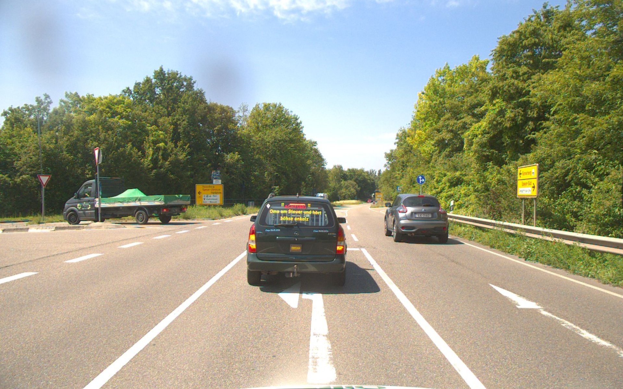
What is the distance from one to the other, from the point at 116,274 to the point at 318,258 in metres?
4.00

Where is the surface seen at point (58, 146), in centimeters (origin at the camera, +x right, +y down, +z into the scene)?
(-2122, -351, 4316)

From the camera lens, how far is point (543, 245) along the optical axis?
1237cm

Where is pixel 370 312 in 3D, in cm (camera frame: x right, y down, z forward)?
(70, 151, 682)

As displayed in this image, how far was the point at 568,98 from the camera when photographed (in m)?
16.2

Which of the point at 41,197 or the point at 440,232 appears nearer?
the point at 440,232

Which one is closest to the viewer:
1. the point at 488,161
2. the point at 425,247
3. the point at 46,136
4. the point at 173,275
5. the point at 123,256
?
the point at 173,275

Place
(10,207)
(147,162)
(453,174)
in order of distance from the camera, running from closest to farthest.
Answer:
(453,174) < (10,207) < (147,162)

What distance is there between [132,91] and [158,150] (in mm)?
8992

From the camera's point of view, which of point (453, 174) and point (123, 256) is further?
point (453, 174)

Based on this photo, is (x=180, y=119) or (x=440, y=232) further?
(x=180, y=119)

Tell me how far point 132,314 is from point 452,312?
4098mm

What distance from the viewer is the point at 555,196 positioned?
18923 mm

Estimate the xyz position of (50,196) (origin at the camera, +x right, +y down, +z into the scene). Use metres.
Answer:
(-22.09, 0.39, 43.50)

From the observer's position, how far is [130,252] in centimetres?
1320

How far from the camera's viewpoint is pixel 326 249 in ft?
26.5

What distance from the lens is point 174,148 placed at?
195 ft

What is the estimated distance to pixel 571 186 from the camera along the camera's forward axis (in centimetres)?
1894

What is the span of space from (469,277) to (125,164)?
42.2 metres

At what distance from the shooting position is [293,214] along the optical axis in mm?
8320

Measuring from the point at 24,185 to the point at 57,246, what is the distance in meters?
30.3

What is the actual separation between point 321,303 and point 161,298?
2.31 m

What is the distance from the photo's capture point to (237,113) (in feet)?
252
